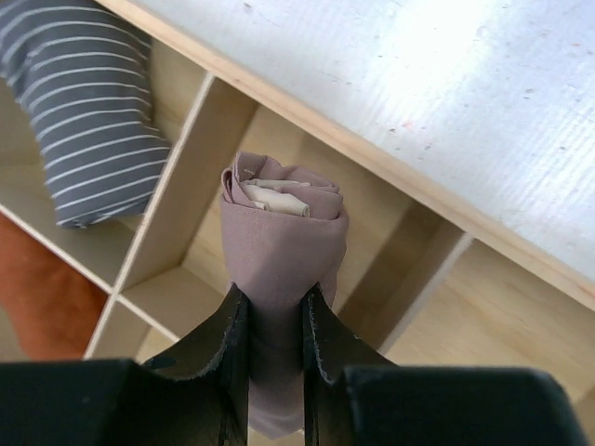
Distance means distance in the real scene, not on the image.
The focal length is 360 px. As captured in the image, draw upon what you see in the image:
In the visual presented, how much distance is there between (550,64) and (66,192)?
0.21m

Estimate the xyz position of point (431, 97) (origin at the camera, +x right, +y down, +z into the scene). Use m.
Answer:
(0.056, -0.056, 0.157)

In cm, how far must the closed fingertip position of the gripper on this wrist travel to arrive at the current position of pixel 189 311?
5.9

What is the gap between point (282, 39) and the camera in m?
0.17

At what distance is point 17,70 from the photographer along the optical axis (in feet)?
0.51

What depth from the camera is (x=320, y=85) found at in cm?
16.8

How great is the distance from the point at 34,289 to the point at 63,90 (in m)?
0.10

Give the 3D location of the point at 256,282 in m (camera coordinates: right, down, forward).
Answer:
(-0.015, 0.018, 0.117)

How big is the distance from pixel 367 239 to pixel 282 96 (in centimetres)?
7.9

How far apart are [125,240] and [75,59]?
0.09 meters

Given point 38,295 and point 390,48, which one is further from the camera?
point 38,295

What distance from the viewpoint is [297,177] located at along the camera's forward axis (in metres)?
0.13

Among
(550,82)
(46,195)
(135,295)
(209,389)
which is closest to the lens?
(209,389)

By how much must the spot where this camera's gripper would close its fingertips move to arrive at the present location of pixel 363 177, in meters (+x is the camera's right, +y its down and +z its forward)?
(0.035, -0.046, 0.018)

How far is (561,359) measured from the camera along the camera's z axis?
0.16m

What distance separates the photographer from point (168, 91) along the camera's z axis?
7.18 inches

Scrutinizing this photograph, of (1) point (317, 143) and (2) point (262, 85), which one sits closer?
(2) point (262, 85)

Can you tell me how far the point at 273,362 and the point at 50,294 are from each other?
140mm

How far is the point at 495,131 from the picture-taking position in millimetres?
153

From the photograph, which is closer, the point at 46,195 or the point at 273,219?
the point at 273,219

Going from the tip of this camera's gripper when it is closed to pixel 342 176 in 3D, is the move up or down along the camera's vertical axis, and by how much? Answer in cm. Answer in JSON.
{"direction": "up", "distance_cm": 4.8}

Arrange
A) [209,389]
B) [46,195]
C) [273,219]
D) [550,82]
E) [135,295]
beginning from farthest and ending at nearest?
1. [46,195]
2. [135,295]
3. [550,82]
4. [273,219]
5. [209,389]

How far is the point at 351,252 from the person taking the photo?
0.575ft

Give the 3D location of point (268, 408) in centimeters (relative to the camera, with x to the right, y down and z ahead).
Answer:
(-1.3, 6.5, 12.8)

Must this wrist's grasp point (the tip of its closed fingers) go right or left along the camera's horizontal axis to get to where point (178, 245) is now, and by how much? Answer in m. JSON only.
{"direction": "left", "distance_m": 0.057}

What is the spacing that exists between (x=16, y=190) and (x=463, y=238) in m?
0.21

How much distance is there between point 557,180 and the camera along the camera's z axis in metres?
0.15
